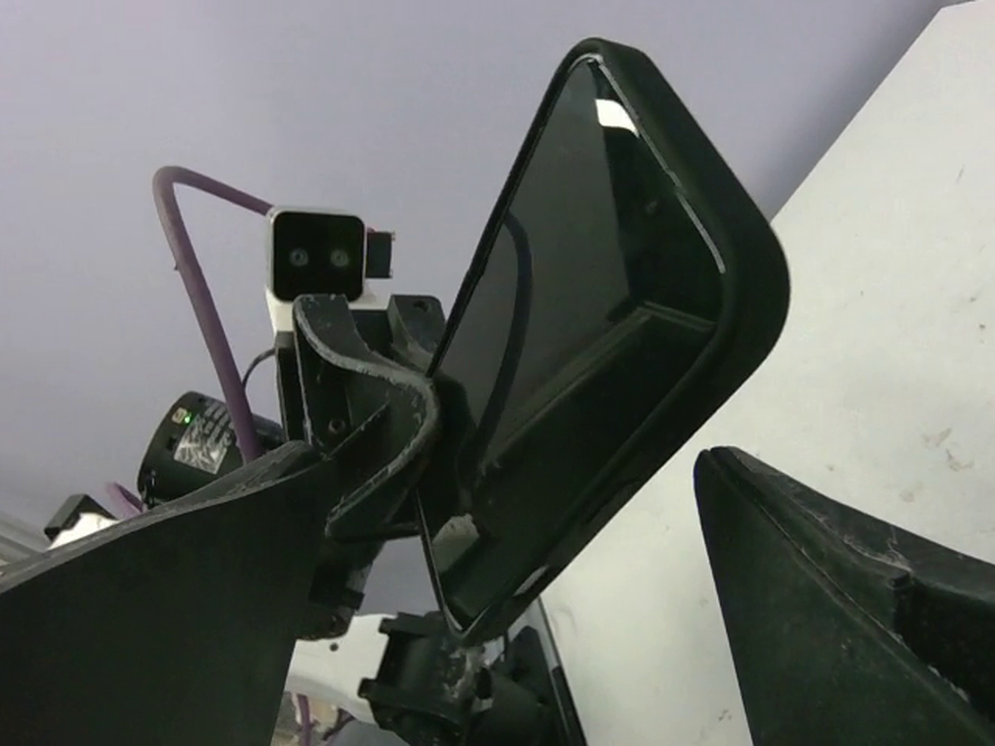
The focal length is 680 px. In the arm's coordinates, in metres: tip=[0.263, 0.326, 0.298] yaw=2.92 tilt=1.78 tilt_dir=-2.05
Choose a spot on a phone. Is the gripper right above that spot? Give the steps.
Phone: at (619, 311)
Going straight down, the gripper lands at: (511, 454)
Gap right in the picture ≈ 0.047 m
Gap up in the picture ≈ -0.021 m (as if seen from straight overhead; perspective puts the point's pixel above the landing spot)
Picture right, in the arm's axes = (cos(yaw), sin(yaw)) = (cos(2.92), sin(2.92)) = (-0.976, 0.220)
Picture up, in the arm's axes = (-sin(yaw), cos(yaw)) = (-0.220, -0.976)
Move = gap right × picture right + gap up × picture up = 0.047 × (-0.976, 0.220) + (-0.021) × (-0.220, -0.976) = (-0.041, 0.031) m
Goal = tip + move = (0.263, 0.326) + (-0.041, 0.031) = (0.222, 0.357) m
Distance to move = √((-0.041)² + 0.031²) = 0.051 m
Lined up (within 0.02 m)? 0.051 ≥ 0.02, so no
